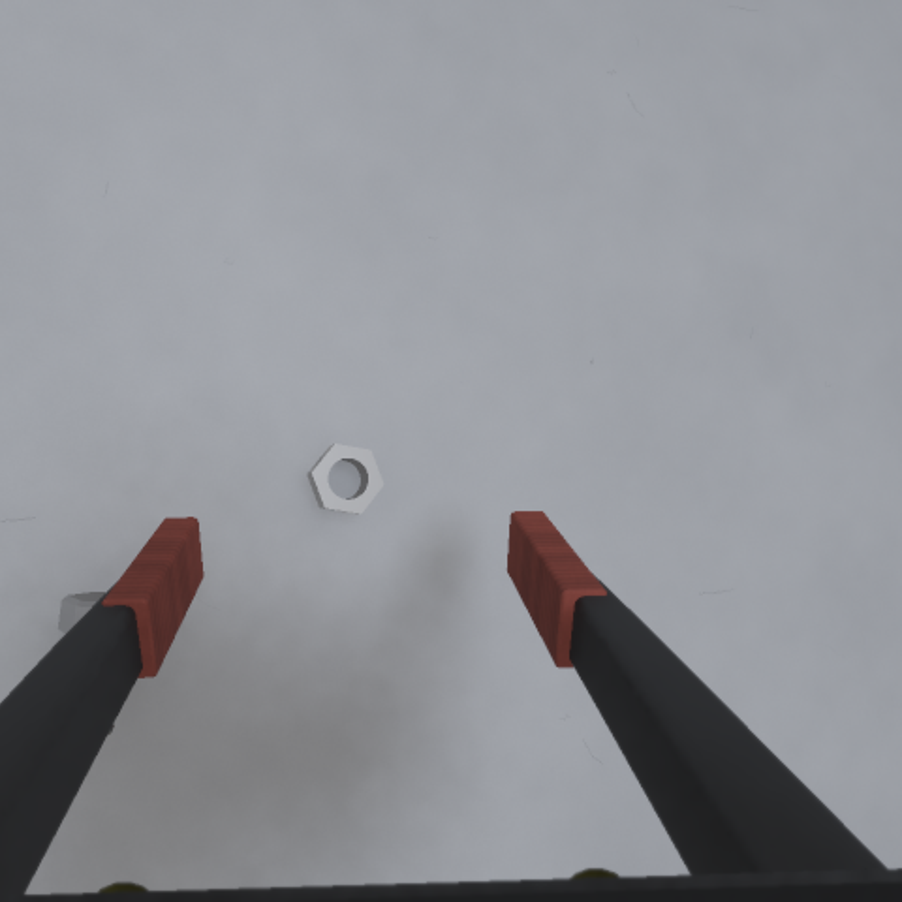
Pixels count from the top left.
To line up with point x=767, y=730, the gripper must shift right.
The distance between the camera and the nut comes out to 18.4 centimetres.
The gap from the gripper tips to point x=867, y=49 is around 31.4 centimetres.
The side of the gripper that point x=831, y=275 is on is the right.
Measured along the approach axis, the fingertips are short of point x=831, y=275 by 11.4 centimetres.
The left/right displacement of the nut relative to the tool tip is 0.3 centimetres to the right.
